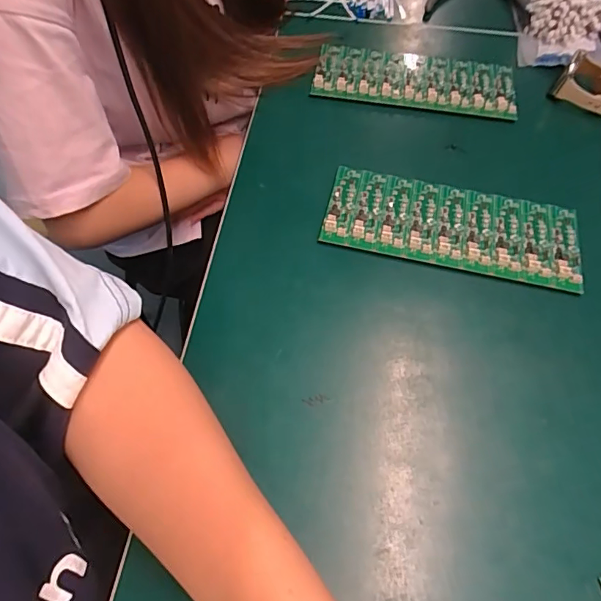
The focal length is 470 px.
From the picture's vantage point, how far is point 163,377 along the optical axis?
253 millimetres

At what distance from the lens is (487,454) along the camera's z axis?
0.937ft

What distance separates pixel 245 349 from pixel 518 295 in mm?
201

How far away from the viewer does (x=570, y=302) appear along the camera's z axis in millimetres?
339

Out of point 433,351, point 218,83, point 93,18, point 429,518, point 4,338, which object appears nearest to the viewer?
point 4,338

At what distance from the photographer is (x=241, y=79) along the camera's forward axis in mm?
456

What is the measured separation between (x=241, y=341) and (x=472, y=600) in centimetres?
19.9

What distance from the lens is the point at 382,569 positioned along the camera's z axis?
254 mm

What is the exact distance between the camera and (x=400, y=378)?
0.307 metres

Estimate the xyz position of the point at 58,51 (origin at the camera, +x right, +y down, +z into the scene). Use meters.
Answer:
(-0.180, -0.185, 0.351)

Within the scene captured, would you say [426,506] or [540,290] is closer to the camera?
[426,506]

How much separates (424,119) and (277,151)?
0.477ft

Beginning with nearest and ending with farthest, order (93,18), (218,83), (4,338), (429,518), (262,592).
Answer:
1. (262,592)
2. (4,338)
3. (429,518)
4. (93,18)
5. (218,83)

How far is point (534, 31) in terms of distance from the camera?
20.25 inches

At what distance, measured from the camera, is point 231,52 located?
17.99 inches

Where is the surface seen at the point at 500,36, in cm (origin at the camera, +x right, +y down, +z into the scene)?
(21.8, -28.8, 51.4)

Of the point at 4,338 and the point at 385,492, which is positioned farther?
the point at 385,492

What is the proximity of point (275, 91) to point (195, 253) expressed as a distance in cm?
21.9

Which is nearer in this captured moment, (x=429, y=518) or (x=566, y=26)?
(x=429, y=518)

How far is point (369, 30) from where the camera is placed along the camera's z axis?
0.528m

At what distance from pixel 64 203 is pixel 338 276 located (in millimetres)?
238

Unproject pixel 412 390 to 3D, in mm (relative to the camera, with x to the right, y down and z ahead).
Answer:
(72, 58, 304)

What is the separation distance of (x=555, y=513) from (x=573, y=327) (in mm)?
128
